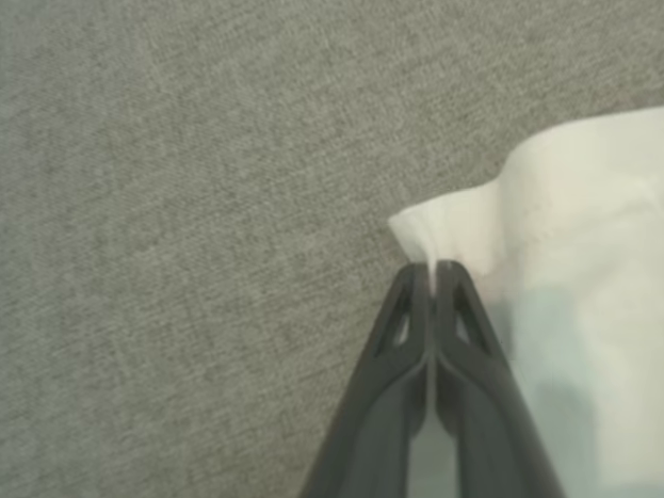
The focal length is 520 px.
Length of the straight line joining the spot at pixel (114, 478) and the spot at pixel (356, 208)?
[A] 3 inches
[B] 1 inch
[A]
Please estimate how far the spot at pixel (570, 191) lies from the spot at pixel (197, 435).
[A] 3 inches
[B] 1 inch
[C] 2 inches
[A]
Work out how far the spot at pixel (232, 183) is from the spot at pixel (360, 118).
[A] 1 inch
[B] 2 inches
[A]
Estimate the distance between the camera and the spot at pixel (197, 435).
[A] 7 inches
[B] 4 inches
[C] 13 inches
[B]
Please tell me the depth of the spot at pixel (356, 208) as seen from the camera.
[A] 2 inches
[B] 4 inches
[B]
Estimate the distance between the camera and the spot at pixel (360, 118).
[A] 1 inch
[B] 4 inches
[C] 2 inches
[B]
